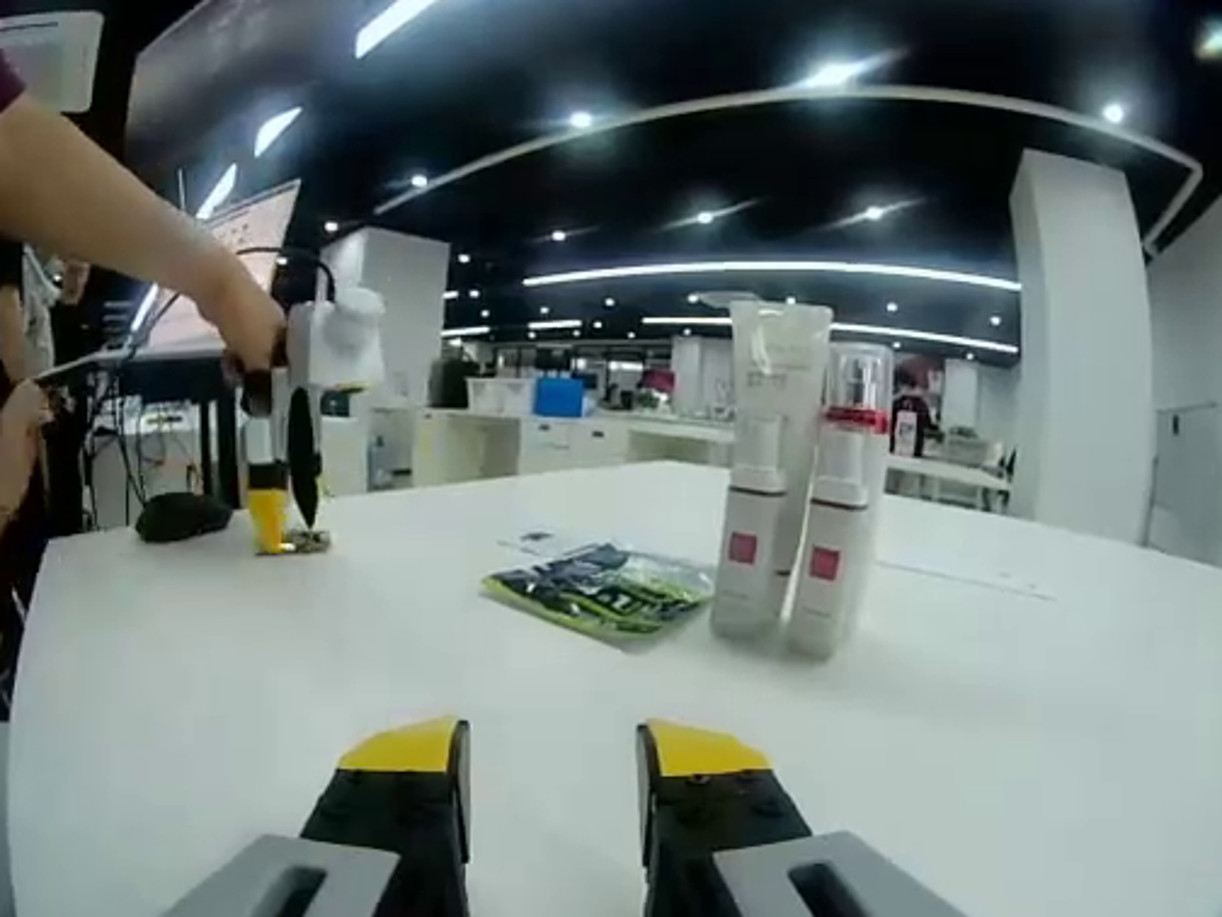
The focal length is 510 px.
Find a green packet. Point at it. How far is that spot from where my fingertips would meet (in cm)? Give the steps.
Where the fingertips would meet: at (595, 710), depth: about 12.8 cm
Green packet: at (609, 593), depth: about 32.3 cm
Ahead = object depth - fingertip depth = 32.3 - 12.8 = 19.5 cm
Right of the fingertips: about 2.5 cm
Down from the fingertips: about 0.4 cm
Distance = sqrt(ahead^2 + right^2 + down^2) = sqrt(19.5^2 + 2.5^2 + 0.4^2) = 19.7 cm
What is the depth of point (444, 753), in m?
0.091
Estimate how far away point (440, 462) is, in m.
3.691
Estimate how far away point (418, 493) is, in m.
0.624
